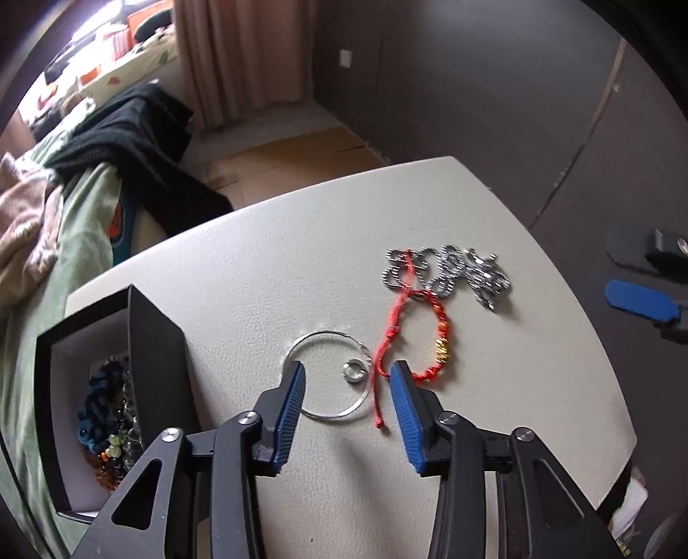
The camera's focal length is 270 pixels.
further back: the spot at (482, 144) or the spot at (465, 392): spot at (482, 144)
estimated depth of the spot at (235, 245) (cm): 18
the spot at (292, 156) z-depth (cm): 93
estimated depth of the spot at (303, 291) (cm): 16
